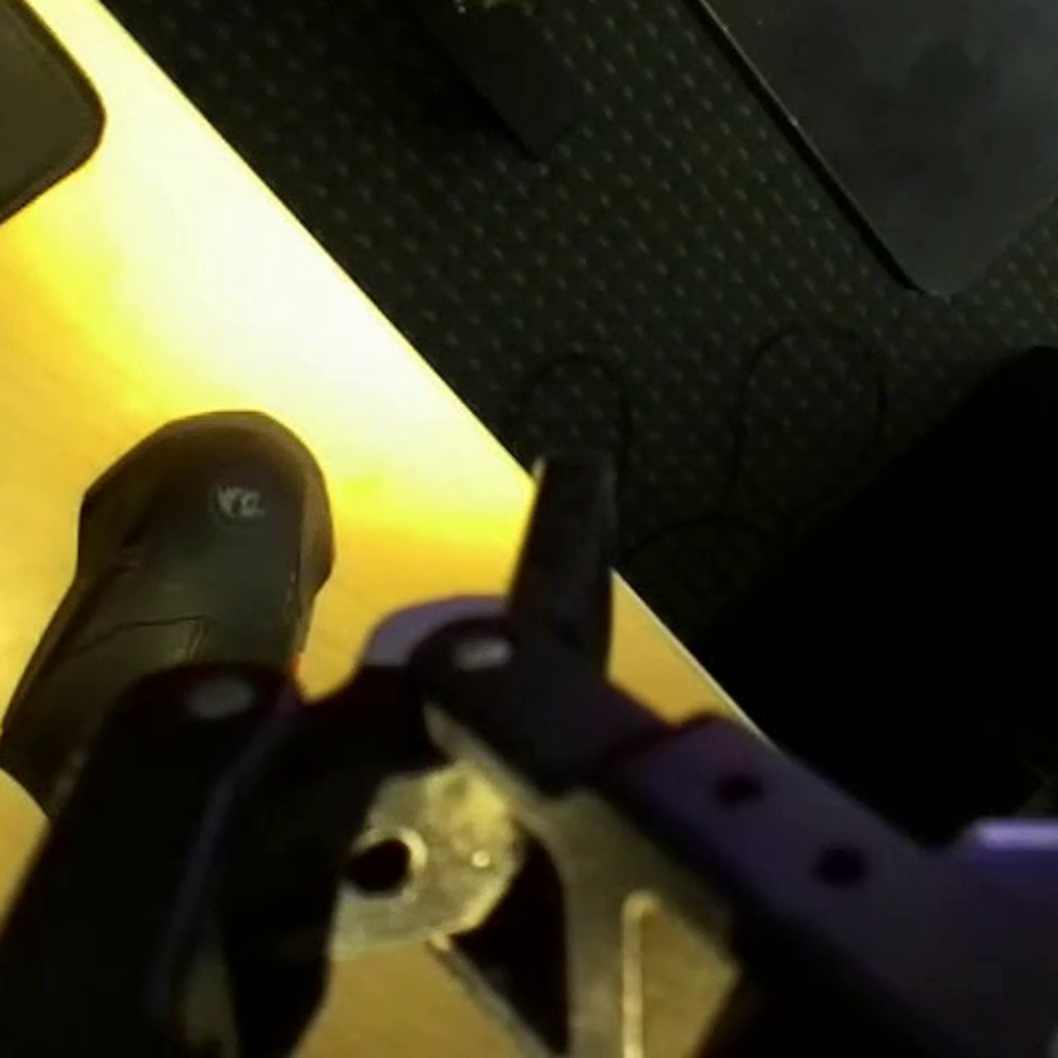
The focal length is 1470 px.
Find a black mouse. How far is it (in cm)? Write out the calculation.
Position in the image: (209, 551)
Opposite edges: (73, 581), (290, 661)
Size in pixels = sqrt((290 - 73)**2 + (661 - 581)**2) = 231 px
Physical size ~ 6.0 cm
Distance = focal length * physical size / size in pixels = 1470 * 6.0 / 231 = 38.2 cm
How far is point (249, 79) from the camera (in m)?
1.137
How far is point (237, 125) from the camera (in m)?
1.136
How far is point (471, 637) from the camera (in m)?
0.115
